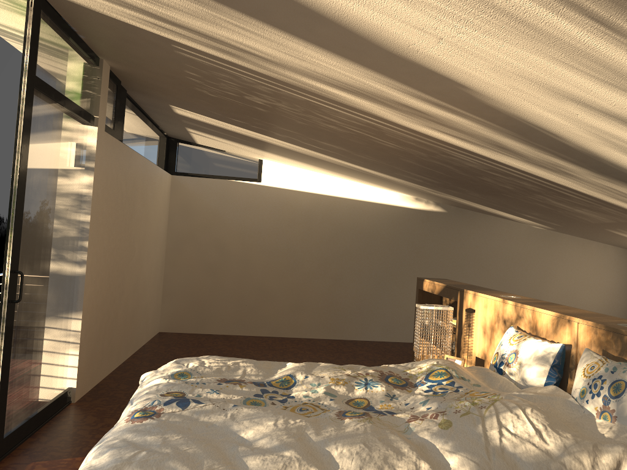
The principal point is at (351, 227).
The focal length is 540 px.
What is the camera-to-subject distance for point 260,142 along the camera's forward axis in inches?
231

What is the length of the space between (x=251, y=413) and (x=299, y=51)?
185 centimetres

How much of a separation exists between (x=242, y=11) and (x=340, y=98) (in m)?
1.14

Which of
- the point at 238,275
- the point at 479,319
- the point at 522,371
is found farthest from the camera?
the point at 238,275

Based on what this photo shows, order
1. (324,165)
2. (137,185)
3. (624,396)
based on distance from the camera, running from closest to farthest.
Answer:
(624,396), (137,185), (324,165)

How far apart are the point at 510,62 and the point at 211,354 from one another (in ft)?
14.6

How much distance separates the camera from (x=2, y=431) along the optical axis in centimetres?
283

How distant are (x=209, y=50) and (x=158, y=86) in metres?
1.38

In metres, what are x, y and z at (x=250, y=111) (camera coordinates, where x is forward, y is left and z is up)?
(4.50, 0.84, 0.96)

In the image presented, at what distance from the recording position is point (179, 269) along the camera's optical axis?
22.4 feet

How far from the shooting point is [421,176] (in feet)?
18.7

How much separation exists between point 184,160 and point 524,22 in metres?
5.64

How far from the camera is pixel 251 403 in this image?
7.26ft

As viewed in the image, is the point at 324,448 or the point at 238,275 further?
the point at 238,275

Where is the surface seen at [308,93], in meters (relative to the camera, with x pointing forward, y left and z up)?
(3.61, 0.29, 0.89)

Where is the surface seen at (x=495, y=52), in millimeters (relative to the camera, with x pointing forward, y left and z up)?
(2361, -628, 762)

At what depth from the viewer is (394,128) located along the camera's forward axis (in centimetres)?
401

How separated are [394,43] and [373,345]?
4.94 m

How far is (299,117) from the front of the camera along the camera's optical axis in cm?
433

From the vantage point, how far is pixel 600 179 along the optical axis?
4.13 metres

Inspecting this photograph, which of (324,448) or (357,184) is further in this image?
(357,184)

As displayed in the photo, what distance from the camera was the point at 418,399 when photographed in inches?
90.5

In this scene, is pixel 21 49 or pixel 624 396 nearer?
pixel 624 396
